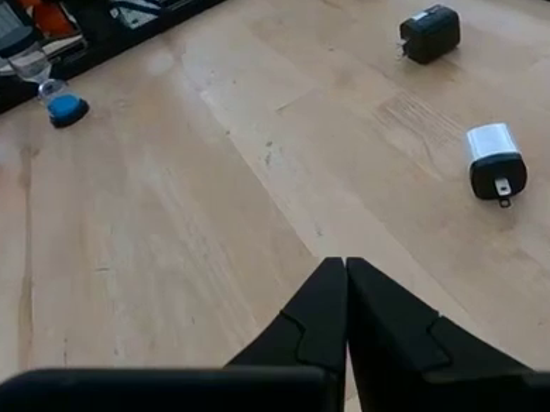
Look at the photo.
> The small charger plug at (498, 172) less wide than 4 cm?
yes
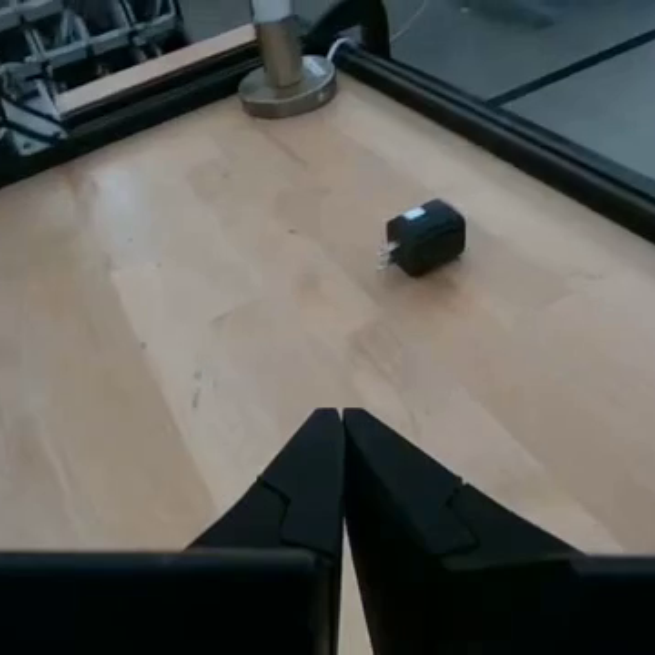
> The black power adapter less wide than 9 cm?
yes
